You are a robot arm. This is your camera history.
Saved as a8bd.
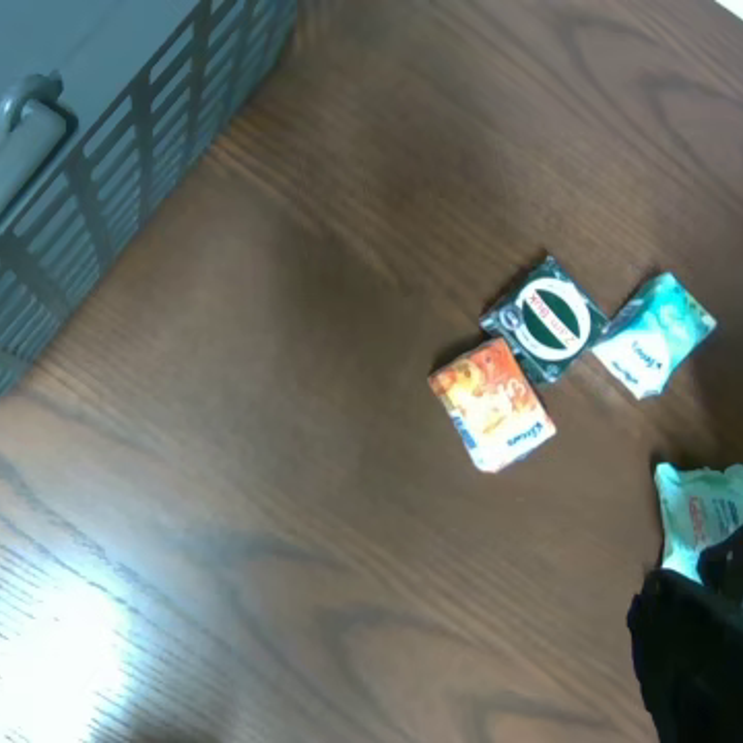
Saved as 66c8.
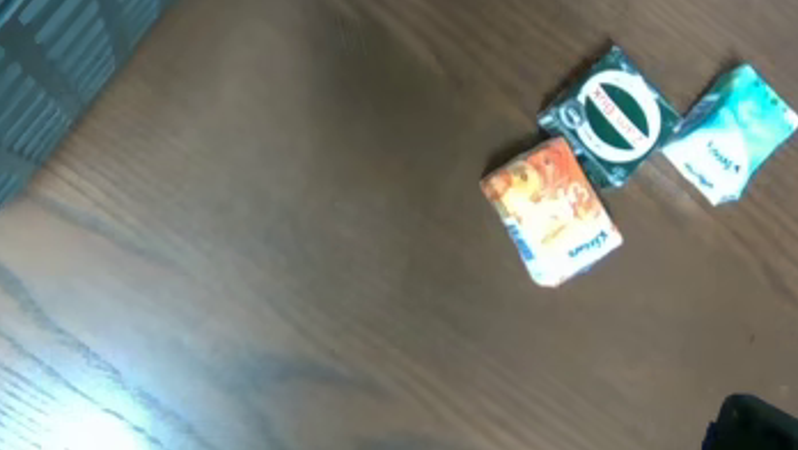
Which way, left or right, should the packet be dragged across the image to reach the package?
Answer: left
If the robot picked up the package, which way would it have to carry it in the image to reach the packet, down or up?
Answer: up
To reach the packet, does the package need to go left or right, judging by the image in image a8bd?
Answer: right
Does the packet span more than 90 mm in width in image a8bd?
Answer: No
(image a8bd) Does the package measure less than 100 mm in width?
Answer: Yes
